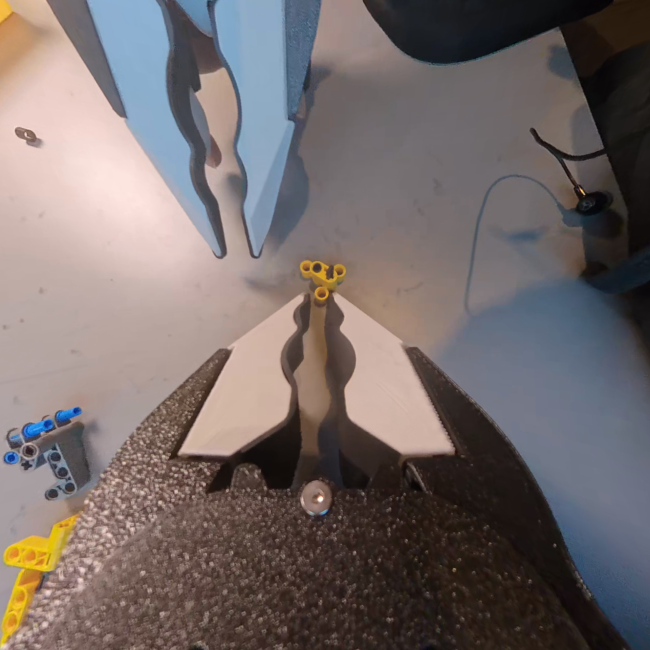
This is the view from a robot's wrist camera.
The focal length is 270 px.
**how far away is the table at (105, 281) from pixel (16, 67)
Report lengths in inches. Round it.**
8 in

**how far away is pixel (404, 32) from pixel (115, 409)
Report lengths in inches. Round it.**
12 in

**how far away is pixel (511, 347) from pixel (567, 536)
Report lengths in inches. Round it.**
3 in

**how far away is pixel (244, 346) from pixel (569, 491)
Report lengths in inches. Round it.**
6 in

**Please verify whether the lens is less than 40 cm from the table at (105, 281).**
yes

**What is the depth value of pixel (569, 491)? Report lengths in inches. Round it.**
5 in

